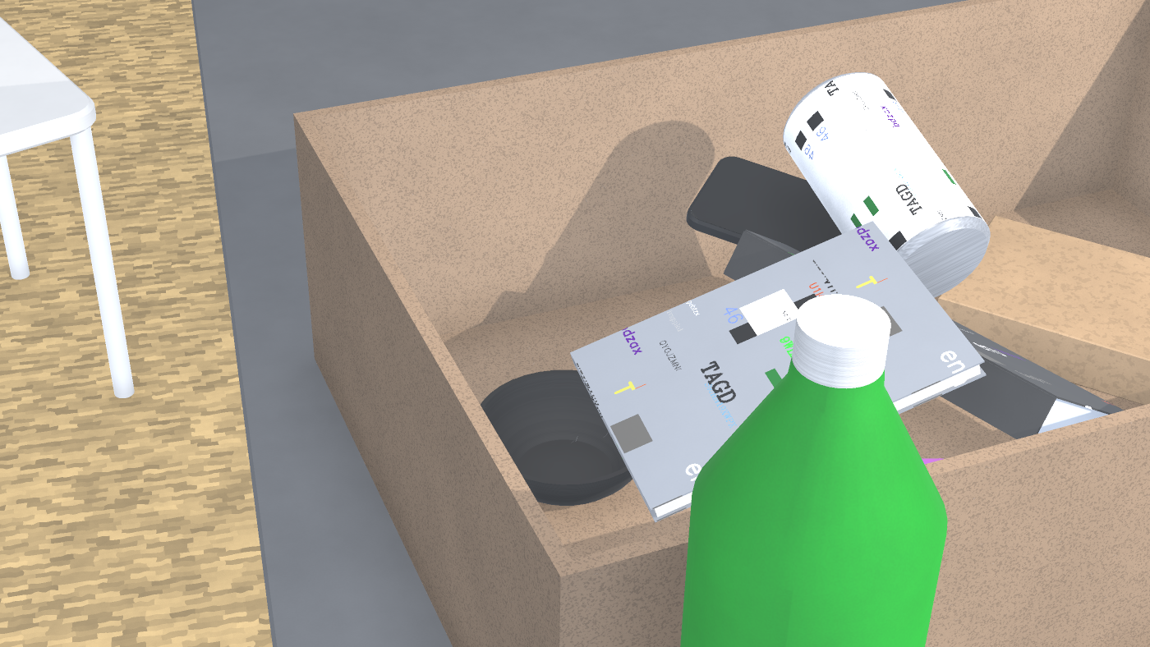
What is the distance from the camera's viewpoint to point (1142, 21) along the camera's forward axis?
1.146 m

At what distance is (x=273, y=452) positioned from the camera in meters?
0.966

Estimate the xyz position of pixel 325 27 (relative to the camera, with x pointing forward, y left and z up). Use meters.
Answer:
(1.430, 0.211, 0.251)

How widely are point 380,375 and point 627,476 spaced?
14.3 centimetres

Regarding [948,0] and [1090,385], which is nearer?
[1090,385]

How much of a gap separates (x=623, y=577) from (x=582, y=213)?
42.9 centimetres

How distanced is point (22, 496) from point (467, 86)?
1.480 meters

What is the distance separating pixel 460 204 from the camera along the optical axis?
1012mm

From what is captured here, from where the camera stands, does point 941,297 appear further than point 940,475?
Yes

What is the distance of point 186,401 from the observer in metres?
2.414

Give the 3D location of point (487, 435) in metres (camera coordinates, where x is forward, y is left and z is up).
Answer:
(0.712, 0.037, -0.047)

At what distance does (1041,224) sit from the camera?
1.182 metres

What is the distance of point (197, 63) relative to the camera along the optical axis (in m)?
3.296

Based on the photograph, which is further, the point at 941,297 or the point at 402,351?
the point at 941,297

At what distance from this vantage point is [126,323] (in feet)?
8.432

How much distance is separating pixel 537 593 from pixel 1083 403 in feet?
1.049

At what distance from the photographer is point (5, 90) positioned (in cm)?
220.1
